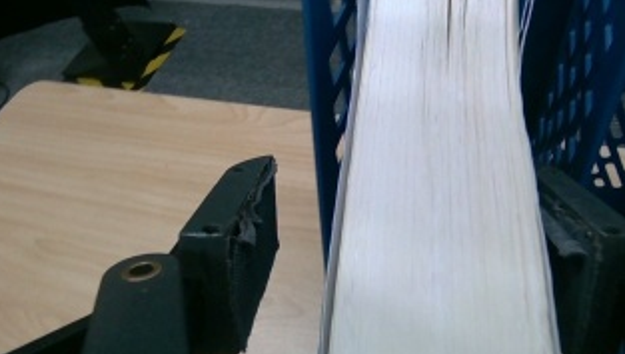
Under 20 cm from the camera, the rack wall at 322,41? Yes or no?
Yes
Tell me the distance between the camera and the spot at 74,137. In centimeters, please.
Roughly 47.1 cm.
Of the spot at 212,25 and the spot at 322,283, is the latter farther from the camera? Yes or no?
No
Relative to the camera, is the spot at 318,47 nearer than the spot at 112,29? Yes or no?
Yes
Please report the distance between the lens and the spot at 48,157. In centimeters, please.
Maybe 46.0 cm.
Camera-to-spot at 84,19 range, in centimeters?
142.1 cm or so.
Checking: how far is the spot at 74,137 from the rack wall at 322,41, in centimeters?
Close to 42.4 cm.
